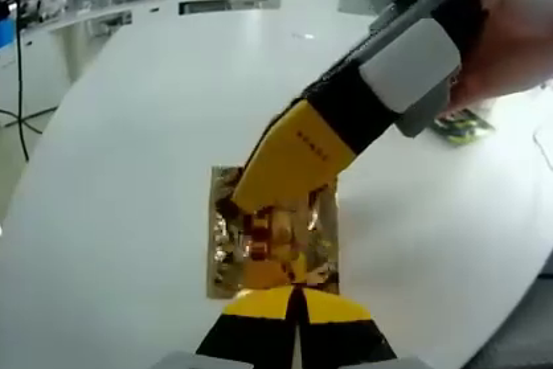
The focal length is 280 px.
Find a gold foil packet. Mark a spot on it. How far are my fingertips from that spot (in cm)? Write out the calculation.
Where the fingertips would meet: at (293, 268), depth ≈ 12.4 cm
Gold foil packet: at (283, 244), depth ≈ 12.4 cm
Forward = object depth − fingertip depth = 12.4 − 12.4 = 0.0 cm
Right of the fingertips ≈ -0.5 cm
Down from the fingertips ≈ -1.2 cm
Total distance = √(forward² + right² + down²) = √(0.0² + (-0.5)² + (-1.2)²) = 1.3 cm
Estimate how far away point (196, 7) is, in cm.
265.1
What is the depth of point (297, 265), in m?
0.123
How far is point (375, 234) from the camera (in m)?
0.157
